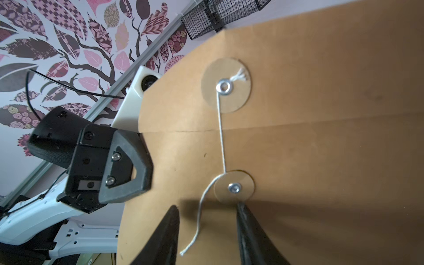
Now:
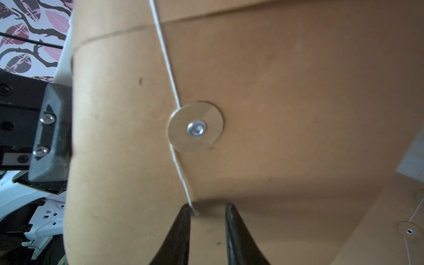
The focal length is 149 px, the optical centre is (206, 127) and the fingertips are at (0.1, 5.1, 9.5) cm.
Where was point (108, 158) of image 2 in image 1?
[174, 196]
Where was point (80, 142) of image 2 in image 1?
[159, 182]
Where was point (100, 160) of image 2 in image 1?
[168, 196]
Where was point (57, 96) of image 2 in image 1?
[129, 143]
